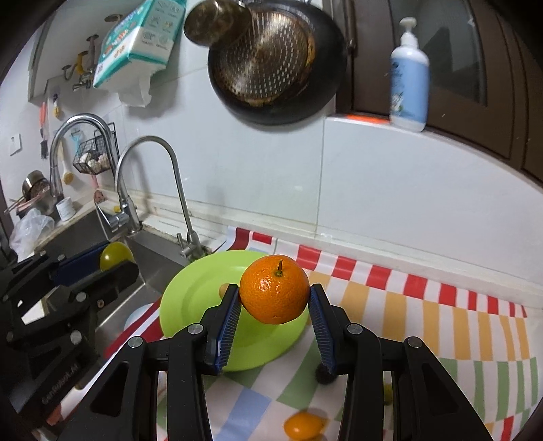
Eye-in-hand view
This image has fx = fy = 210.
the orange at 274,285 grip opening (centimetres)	4.0
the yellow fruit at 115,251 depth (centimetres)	11.7
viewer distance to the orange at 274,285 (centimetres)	11.0
